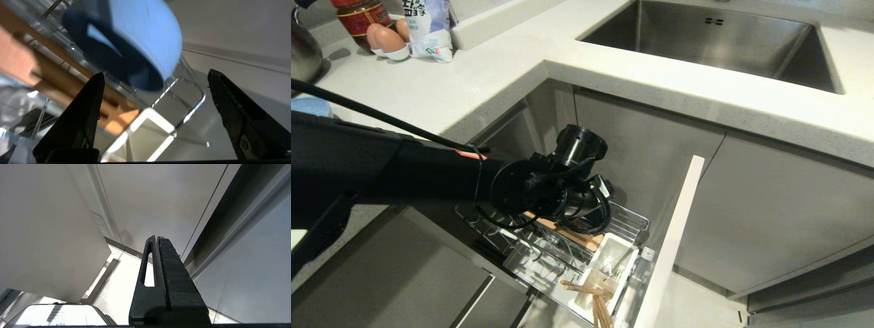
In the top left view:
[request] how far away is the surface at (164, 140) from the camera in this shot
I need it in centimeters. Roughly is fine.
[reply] 21 cm
